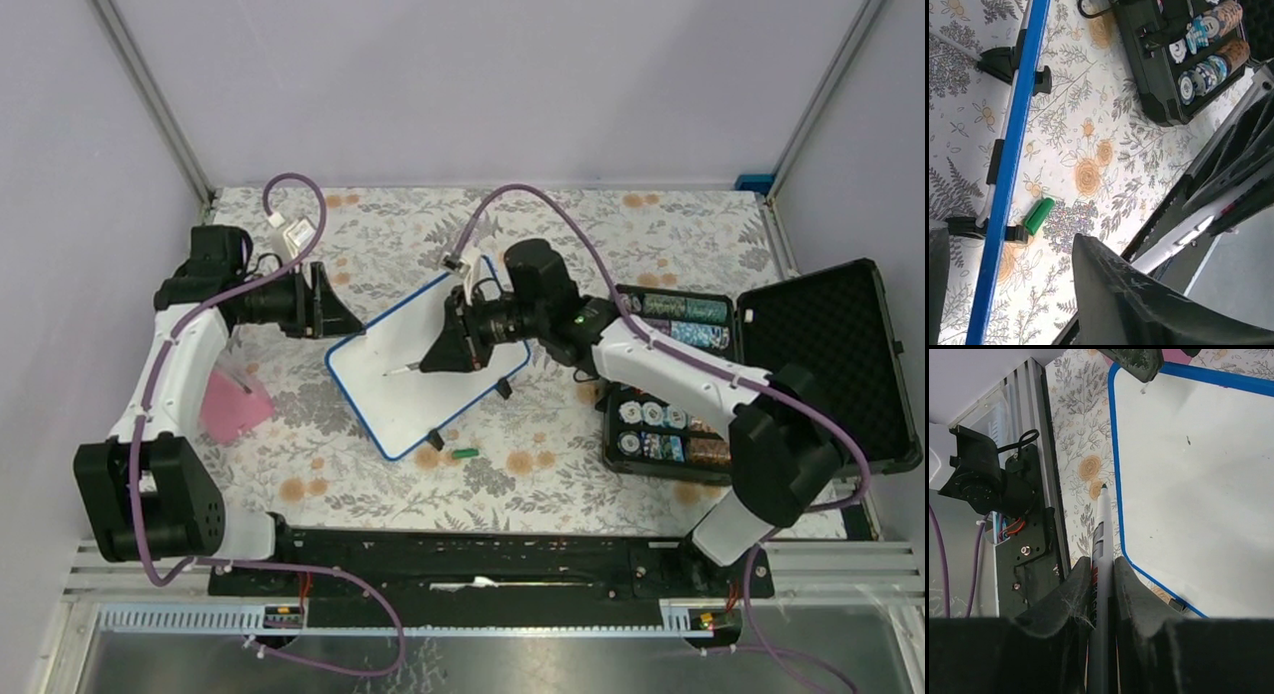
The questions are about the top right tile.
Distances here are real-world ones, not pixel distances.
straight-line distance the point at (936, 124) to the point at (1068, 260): 20.2 cm
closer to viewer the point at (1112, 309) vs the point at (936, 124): The point at (1112, 309)
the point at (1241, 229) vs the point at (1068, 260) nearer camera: The point at (1068, 260)
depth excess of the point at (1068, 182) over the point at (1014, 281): 6.2 cm
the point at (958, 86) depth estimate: 35.1 cm
